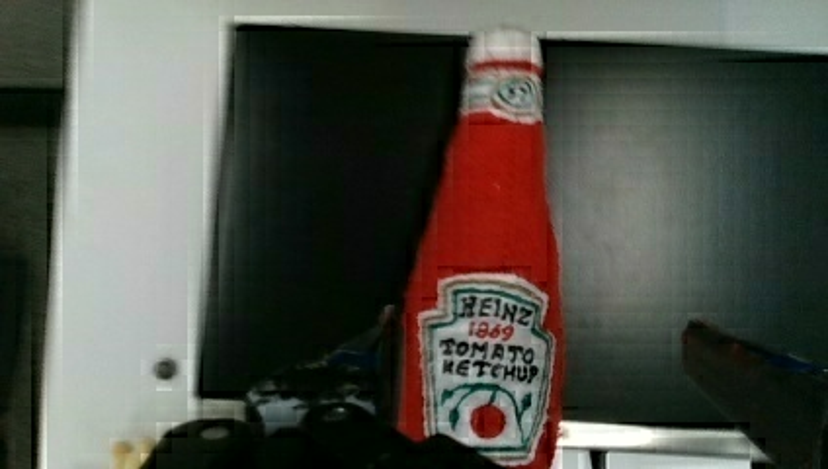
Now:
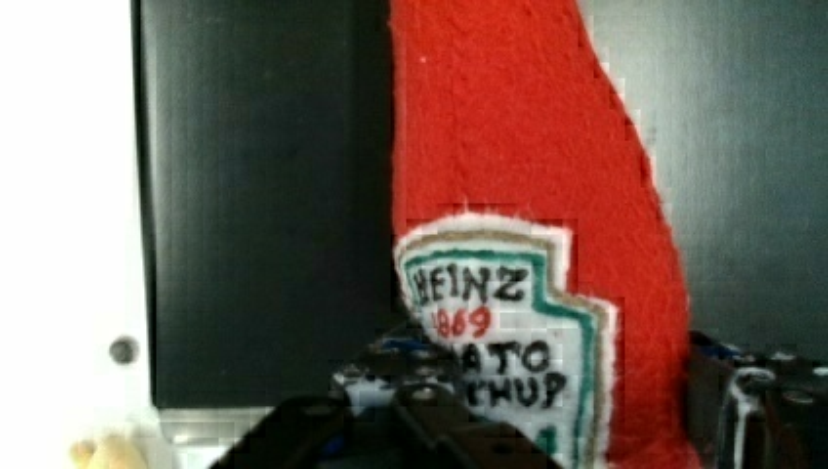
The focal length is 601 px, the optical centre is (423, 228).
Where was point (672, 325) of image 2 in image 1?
moved
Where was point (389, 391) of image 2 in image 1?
on the gripper
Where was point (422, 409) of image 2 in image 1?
on the gripper
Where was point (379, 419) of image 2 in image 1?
on the gripper
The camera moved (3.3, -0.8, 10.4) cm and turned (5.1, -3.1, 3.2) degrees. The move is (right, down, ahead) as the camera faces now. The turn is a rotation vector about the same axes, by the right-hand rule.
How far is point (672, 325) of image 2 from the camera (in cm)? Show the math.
Same point in image 1: it moved, so can't triangulate
Depth ≈ 13.7 cm
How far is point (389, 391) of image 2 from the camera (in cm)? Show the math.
Same point in image 1: it moves with the camera, so can't triangulate
Depth ≈ 11.2 cm
